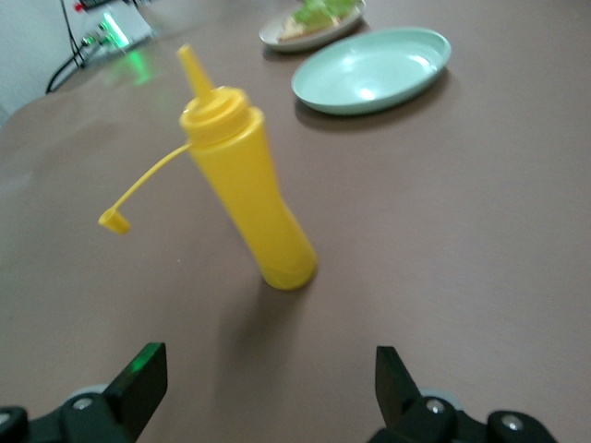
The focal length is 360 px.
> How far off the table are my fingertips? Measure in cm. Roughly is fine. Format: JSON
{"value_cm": 8}
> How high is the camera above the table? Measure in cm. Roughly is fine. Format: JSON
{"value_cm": 22}
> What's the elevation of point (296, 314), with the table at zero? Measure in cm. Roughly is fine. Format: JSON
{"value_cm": 0}
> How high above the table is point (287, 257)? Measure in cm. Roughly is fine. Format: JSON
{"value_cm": 4}
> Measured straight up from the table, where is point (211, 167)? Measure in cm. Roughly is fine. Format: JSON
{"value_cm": 12}
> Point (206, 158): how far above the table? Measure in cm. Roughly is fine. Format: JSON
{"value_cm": 13}
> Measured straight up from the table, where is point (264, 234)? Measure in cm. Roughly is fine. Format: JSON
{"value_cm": 6}
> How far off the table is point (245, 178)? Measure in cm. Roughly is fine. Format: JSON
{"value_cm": 11}
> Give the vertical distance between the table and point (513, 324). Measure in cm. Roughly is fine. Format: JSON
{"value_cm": 0}
